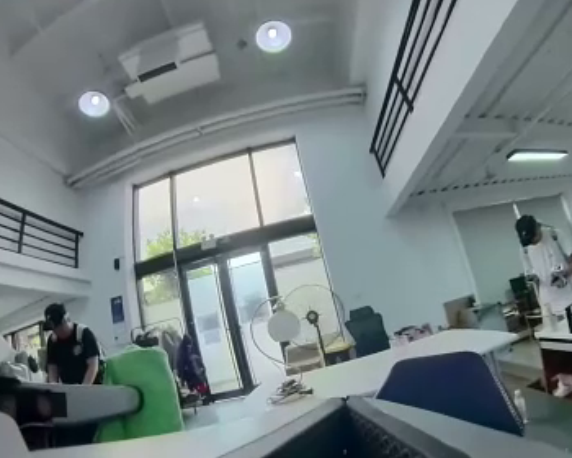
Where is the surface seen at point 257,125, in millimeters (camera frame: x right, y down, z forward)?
(-580, -1967, 4792)

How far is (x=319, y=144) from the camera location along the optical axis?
180.36 inches

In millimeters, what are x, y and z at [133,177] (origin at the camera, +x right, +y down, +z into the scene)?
(-3133, -1116, 5010)

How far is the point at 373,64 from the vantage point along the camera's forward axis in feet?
11.97

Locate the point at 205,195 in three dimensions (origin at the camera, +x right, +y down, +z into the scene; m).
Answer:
(-1.542, -0.653, 4.879)

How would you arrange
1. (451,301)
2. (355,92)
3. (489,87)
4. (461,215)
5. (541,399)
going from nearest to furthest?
1. (541,399)
2. (489,87)
3. (451,301)
4. (461,215)
5. (355,92)

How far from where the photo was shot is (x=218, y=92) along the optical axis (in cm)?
466.9

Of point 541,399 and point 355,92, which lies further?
point 355,92

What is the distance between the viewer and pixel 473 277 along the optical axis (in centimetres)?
322.1

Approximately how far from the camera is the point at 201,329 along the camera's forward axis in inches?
159.26

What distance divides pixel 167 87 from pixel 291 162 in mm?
2507

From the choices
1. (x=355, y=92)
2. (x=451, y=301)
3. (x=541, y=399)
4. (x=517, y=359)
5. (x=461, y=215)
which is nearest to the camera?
(x=541, y=399)

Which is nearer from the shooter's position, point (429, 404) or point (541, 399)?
point (429, 404)

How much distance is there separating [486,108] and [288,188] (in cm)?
329.6

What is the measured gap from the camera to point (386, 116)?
3.42 meters

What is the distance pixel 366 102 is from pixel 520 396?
4903 millimetres

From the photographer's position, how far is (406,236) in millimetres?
3715

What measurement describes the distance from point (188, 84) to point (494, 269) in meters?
6.04

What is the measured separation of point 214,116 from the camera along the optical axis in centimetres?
437.6

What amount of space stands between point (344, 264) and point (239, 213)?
208.7cm

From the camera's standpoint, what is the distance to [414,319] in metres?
3.23

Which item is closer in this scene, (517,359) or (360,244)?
(517,359)

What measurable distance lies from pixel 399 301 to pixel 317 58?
4.52m
